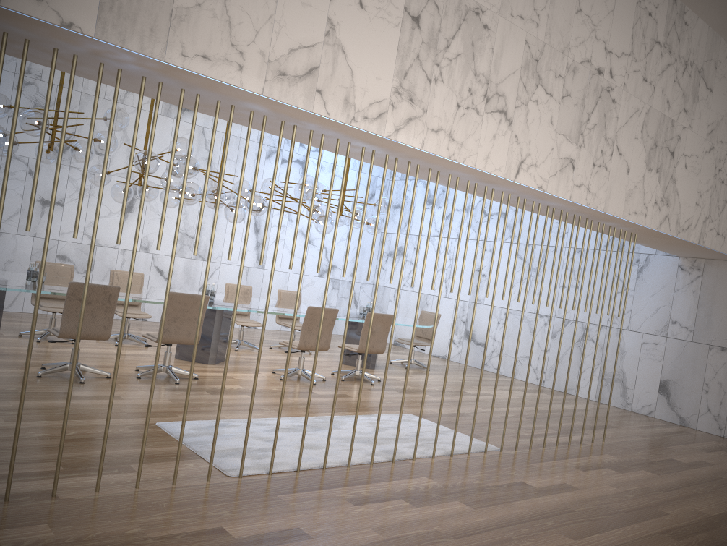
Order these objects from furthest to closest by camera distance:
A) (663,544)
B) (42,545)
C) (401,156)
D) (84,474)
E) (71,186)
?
(71,186)
(401,156)
(663,544)
(84,474)
(42,545)

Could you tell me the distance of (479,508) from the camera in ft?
14.9

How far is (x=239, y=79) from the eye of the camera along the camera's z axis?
12.5 feet

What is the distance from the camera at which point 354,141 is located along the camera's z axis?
16.0 ft

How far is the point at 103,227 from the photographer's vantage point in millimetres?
11156

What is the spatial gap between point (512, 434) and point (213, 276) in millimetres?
7348

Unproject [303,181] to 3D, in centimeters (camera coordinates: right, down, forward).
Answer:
(-42, -64, 449)

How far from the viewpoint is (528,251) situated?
11.9 m

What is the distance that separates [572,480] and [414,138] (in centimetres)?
330

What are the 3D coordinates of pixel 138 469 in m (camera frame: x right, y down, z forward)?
(-1.38, 1.21, 3.95)

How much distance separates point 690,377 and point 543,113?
580cm

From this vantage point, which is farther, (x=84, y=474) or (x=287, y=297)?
(x=287, y=297)

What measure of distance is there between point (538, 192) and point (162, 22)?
3666mm

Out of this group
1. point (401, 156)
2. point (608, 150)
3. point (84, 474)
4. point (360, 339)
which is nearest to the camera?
point (84, 474)

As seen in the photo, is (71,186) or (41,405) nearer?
(41,405)

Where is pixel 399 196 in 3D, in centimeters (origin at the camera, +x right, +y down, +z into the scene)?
(83, -177, 1485)

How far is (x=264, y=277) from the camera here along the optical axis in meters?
13.3

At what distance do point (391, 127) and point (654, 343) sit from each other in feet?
23.6

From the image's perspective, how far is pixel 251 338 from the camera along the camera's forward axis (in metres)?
11.8

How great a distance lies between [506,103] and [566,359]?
6805mm

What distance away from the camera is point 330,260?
4.70m

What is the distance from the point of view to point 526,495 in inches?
197

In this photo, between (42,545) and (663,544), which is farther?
(663,544)
